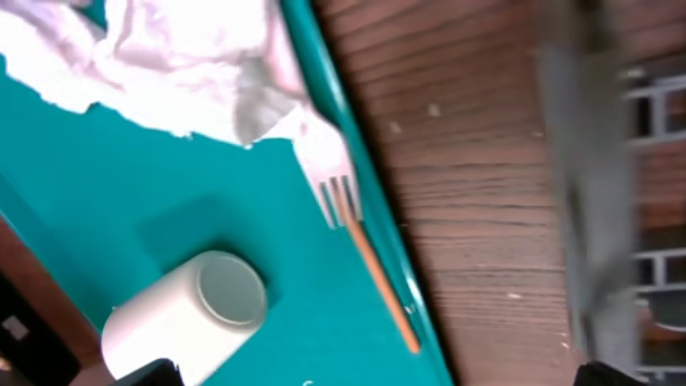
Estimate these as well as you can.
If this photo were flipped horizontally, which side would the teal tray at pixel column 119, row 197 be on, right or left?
Right
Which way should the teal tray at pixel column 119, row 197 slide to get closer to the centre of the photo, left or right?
Right
